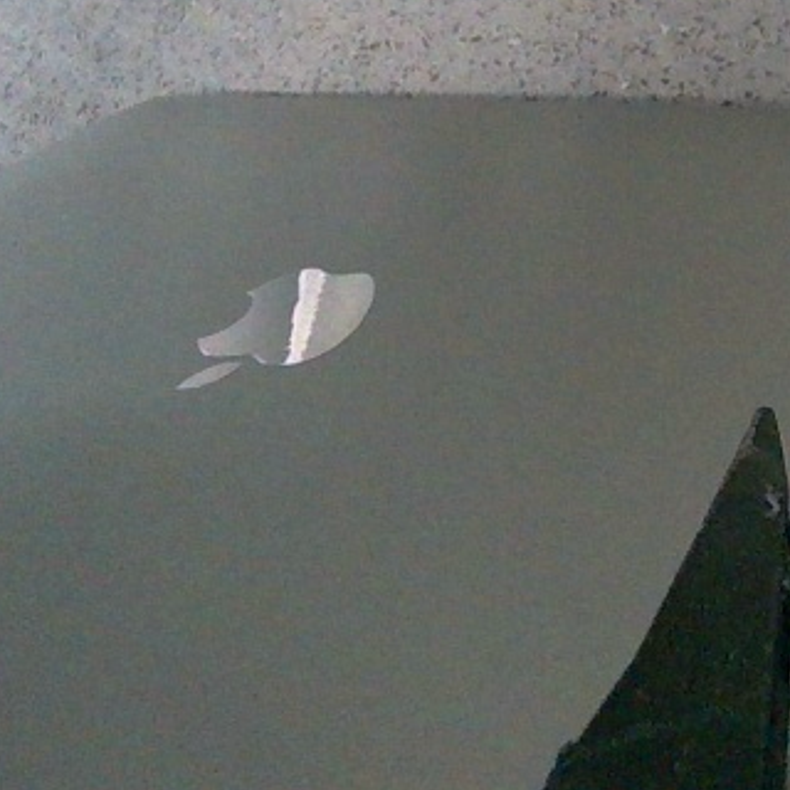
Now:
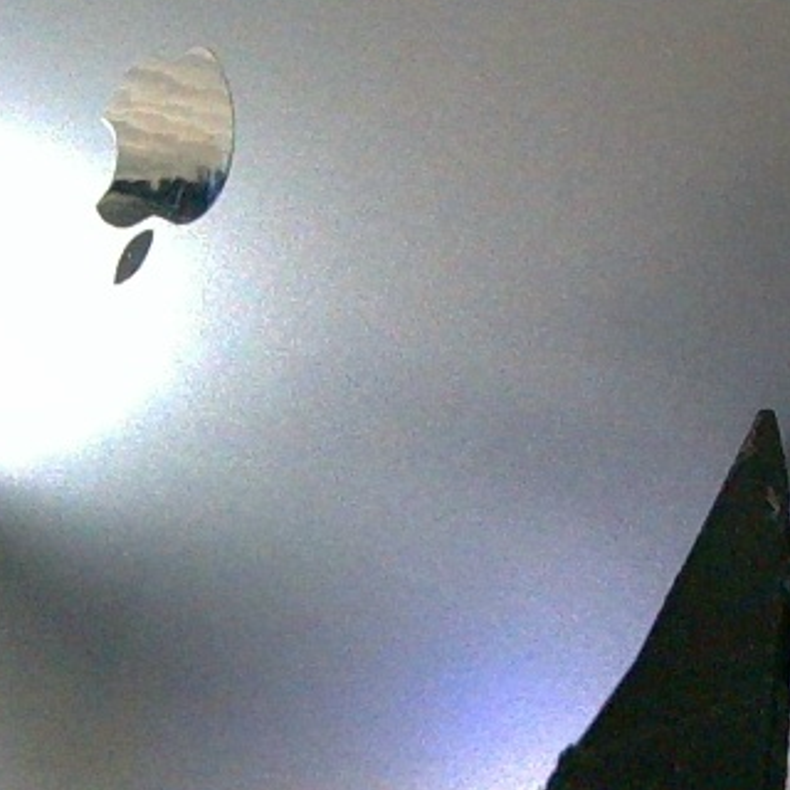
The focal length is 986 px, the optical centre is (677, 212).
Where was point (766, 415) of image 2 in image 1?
on the gripper
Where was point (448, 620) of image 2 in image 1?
out of view
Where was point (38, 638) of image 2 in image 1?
out of view
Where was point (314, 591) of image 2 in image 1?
out of view
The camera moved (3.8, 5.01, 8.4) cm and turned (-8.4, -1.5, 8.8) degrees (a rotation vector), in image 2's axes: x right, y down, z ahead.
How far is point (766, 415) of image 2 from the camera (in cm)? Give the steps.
In image 1: it moves with the camera, so can't triangulate
Depth ≈ 9.0 cm
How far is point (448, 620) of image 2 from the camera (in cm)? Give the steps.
In image 1: out of view, so can't triangulate
Depth ≈ 11.4 cm
